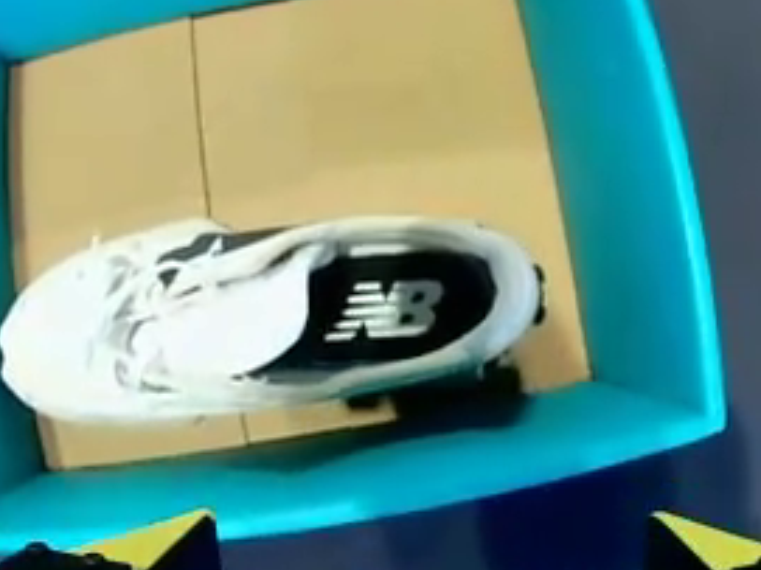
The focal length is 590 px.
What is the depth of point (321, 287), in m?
0.29
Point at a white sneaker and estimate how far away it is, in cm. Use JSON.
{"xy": [270, 313], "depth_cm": 22.0}
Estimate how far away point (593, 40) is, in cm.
26.0
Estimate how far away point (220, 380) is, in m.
0.23
